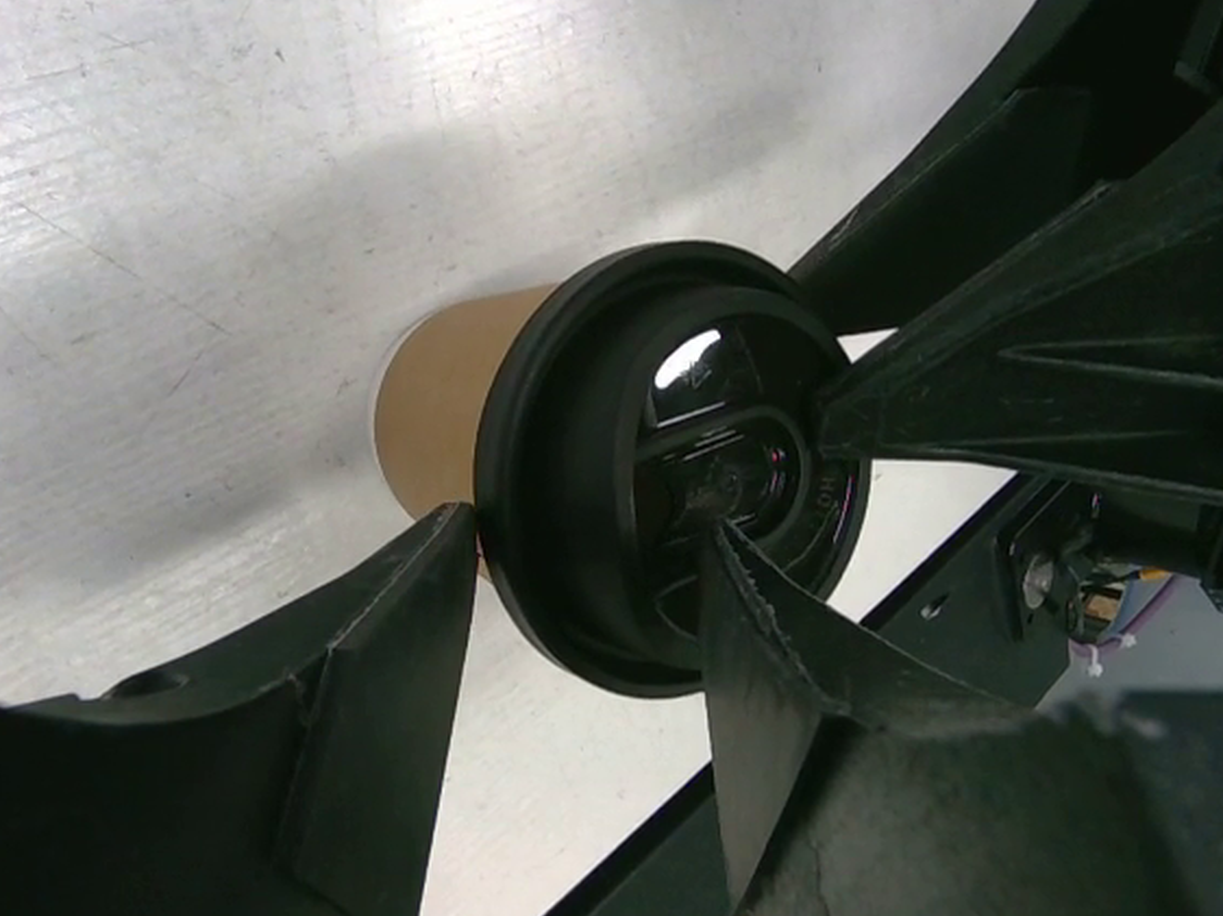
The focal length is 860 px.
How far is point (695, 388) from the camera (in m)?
0.150
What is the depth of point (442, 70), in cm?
22.5
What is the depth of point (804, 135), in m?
0.310
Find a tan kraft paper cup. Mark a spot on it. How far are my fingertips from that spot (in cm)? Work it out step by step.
Where the fingertips would meet: at (582, 530), depth ≈ 14.9 cm
Tan kraft paper cup: at (445, 366), depth ≈ 19.5 cm
Forward = object depth − fingertip depth = 19.5 − 14.9 = 4.6 cm
Right of the fingertips ≈ -3.3 cm
Down from the fingertips ≈ -3.2 cm
Straight-line distance = √(forward² + right² + down²) = √(4.6² + (-3.3)² + (-3.2)²) = 6.5 cm
